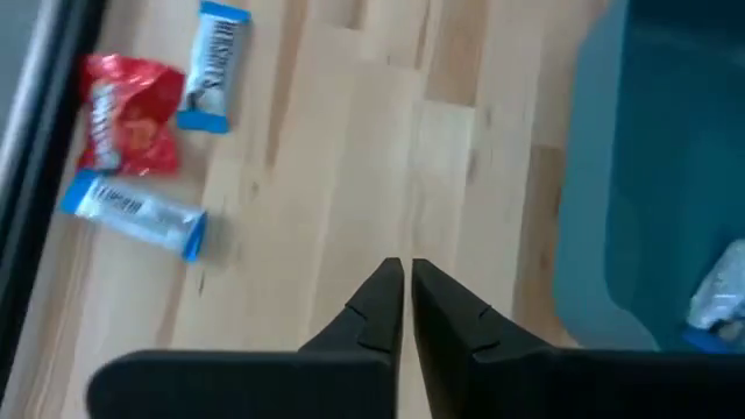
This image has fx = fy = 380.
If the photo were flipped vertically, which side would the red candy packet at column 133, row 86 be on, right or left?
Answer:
left
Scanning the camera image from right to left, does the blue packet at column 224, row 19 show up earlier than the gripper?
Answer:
no
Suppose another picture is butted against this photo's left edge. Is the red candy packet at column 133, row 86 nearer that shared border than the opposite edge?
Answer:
yes
